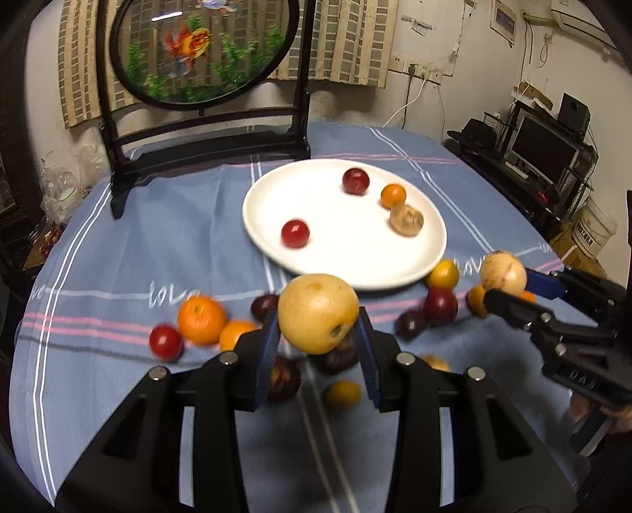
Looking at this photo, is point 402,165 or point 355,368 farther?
point 402,165

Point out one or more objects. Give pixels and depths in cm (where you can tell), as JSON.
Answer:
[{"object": "round desk", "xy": [119, 237], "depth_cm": 25.9}, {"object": "round tan pear-like fruit", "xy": [318, 312], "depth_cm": 9.9}, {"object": "wide white plate", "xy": [316, 253], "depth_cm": 26.9}, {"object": "black-framed goldfish screen", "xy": [204, 51]}]

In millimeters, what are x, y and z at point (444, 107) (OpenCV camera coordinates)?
(707, -790, 1029)

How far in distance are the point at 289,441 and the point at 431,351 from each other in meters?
0.15

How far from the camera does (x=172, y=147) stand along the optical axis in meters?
0.34

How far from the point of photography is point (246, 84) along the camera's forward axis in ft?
1.01

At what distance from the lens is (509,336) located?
20.6 cm

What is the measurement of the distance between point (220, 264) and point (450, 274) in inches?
9.76

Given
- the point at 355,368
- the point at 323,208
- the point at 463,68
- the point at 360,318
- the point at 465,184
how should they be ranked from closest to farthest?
the point at 360,318 < the point at 355,368 < the point at 323,208 < the point at 465,184 < the point at 463,68

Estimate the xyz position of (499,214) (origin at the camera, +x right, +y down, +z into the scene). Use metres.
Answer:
(0.356, -0.070, 0.367)

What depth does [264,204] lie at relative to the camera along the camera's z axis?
1.006 ft

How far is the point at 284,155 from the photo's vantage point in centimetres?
45.4

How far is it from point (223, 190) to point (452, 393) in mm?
362

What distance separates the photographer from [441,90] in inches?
37.89

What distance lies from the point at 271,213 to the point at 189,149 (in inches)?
8.19

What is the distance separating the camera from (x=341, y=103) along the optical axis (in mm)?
954

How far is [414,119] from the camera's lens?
3.487 ft

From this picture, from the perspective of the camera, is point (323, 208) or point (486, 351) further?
point (323, 208)
